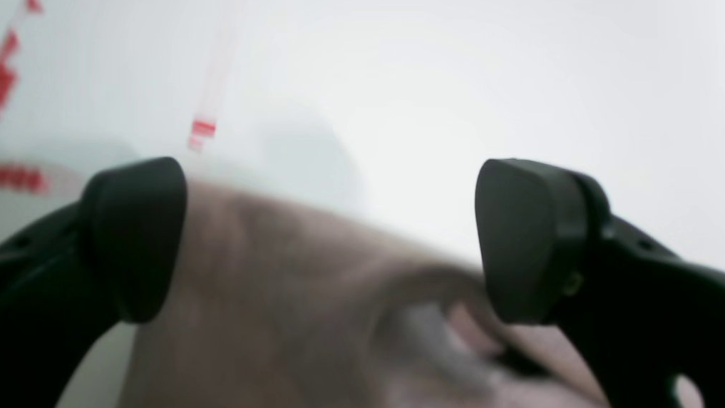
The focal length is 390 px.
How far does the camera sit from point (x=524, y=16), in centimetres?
22.8 cm.
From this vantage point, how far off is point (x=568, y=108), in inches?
8.2 in.
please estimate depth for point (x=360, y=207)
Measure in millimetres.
156 mm.
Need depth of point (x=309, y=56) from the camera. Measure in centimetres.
17.7 cm.
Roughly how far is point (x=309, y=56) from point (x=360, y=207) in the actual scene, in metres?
0.076 m.
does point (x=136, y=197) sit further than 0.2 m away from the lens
No.
